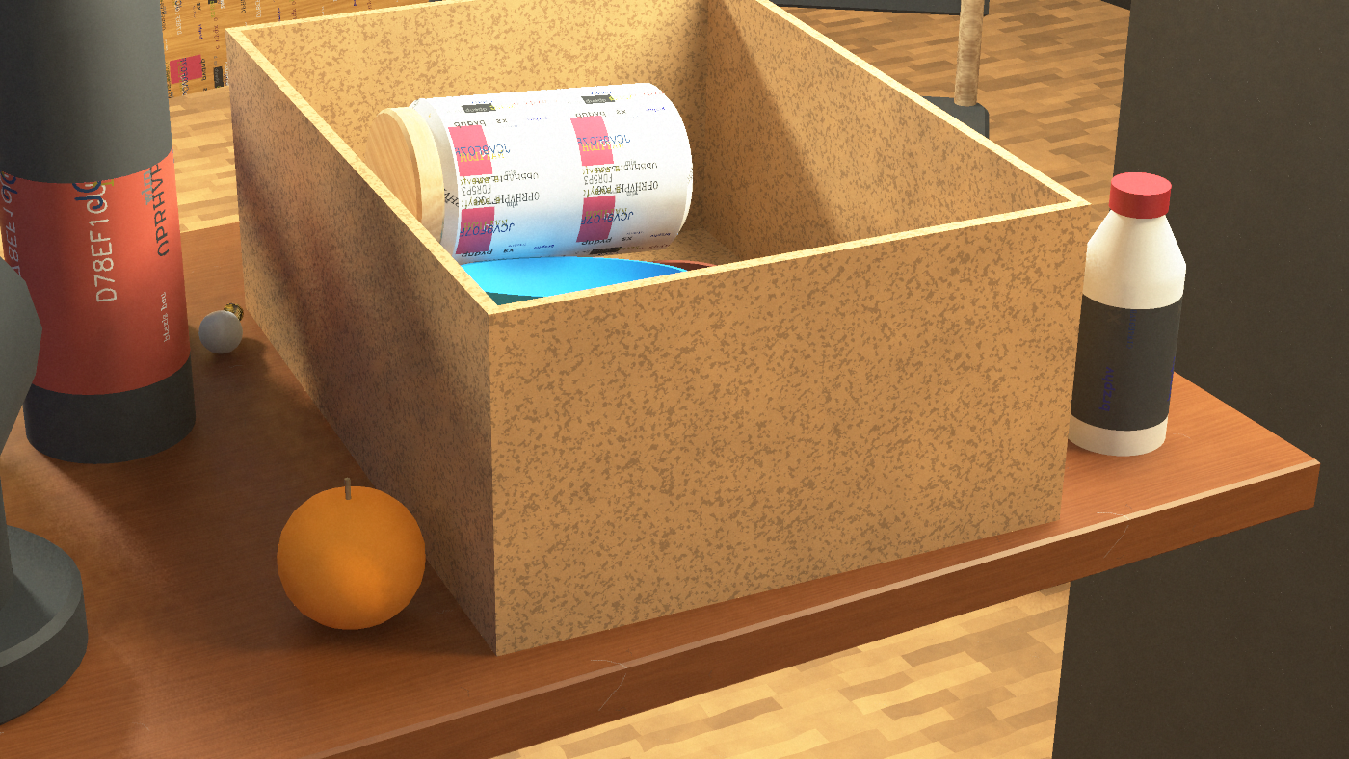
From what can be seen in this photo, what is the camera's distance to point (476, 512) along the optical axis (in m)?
1.062

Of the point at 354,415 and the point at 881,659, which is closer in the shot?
the point at 354,415

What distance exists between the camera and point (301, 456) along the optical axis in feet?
4.057

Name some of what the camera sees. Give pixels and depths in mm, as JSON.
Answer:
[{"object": "bulb", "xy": [222, 329], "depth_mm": 1326}, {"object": "bottle", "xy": [1128, 323], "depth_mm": 1214}]

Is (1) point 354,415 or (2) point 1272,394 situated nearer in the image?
(1) point 354,415

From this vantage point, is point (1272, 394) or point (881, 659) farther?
point (881, 659)

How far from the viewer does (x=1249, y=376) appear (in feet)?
5.845

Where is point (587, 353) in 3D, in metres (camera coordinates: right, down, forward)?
(-0.037, -0.011, 1.026)

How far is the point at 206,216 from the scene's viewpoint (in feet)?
12.367

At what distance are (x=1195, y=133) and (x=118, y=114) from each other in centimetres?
90.9

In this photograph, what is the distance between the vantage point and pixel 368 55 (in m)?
1.354

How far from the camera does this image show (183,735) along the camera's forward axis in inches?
40.02

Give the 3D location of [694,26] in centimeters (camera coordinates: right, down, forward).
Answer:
(1.2, -21.2, 143.7)

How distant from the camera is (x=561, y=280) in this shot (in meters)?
1.229

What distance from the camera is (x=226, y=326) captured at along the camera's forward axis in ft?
4.354

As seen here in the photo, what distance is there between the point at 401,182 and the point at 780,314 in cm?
24.2

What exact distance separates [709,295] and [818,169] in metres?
0.320

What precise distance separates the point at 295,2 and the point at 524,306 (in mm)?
3441
